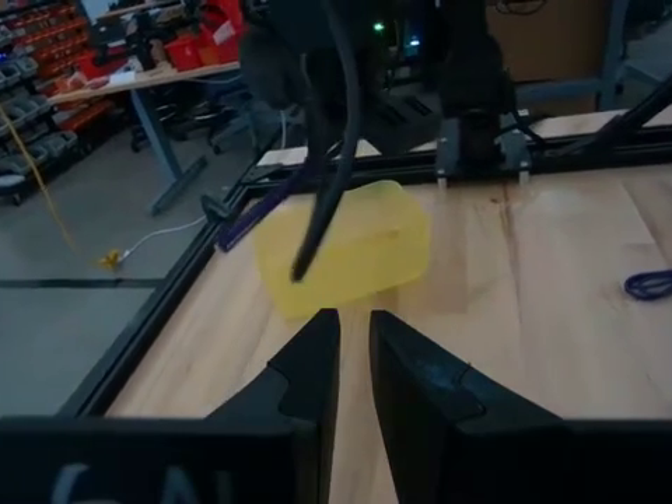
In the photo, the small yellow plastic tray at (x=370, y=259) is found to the right of the gripper.
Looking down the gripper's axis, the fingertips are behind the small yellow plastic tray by thirty-five centimetres.
